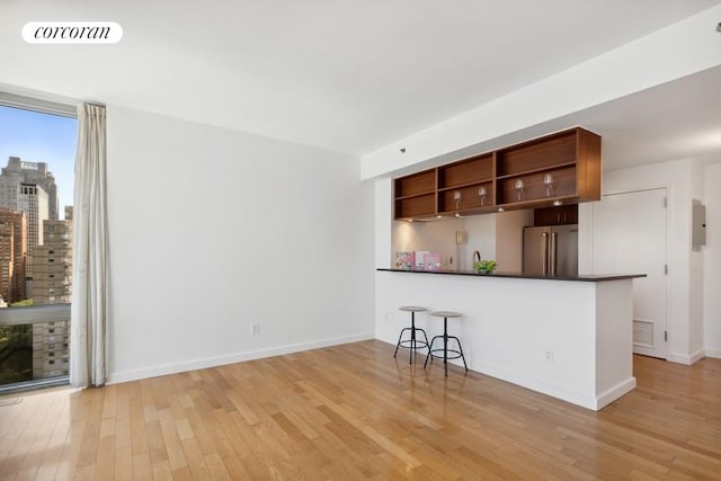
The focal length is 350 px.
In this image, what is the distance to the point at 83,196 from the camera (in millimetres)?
3498

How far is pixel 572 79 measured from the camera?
9.43ft

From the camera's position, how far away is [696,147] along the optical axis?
3.88m

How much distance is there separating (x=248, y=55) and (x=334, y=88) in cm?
82

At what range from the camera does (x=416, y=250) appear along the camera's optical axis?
219 inches

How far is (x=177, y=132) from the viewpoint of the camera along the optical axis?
400 cm

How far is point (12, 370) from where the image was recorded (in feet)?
11.2

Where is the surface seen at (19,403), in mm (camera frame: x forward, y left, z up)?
(3119, 3006, -1441)

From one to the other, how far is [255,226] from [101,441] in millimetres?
2602

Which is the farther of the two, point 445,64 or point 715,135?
point 715,135

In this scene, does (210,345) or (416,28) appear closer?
(416,28)

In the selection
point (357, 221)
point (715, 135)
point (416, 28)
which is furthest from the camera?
point (357, 221)

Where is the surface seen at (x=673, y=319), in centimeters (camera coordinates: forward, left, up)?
(442, -391, -99)

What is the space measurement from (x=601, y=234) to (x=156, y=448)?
5.68 m

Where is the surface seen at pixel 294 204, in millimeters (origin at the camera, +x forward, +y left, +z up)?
(4828, 900, 492)

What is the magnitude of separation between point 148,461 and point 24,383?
2231 millimetres

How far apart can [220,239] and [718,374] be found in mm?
5821

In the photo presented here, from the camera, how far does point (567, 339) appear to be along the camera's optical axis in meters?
3.23

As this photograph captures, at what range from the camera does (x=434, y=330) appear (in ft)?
15.1

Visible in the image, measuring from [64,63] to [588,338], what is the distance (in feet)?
16.2

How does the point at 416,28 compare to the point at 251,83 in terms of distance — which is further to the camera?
the point at 251,83

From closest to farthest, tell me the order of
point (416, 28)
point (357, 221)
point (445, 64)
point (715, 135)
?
point (416, 28) < point (445, 64) < point (715, 135) < point (357, 221)

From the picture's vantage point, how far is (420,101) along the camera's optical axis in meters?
3.54
